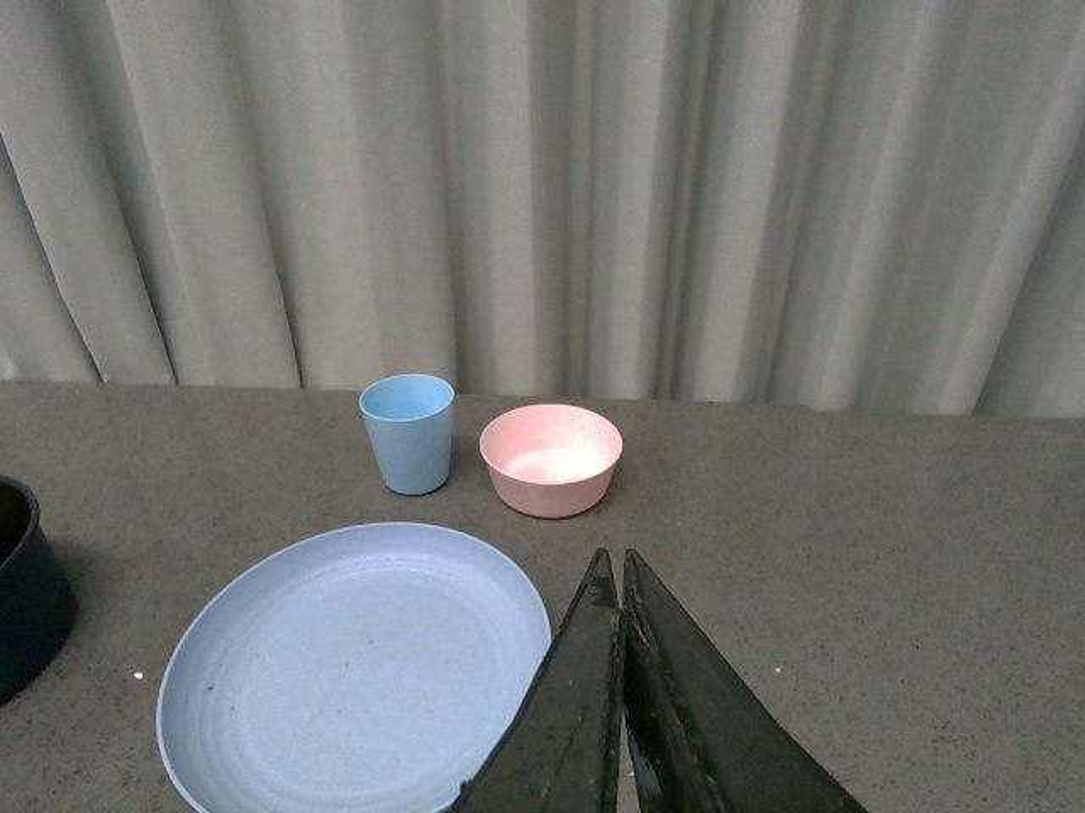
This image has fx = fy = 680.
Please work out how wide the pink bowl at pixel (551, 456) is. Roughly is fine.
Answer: 11cm
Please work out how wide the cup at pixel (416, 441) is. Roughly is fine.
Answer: 7cm
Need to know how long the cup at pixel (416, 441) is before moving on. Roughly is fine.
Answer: 10cm
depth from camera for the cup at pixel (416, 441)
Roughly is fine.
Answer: 54cm
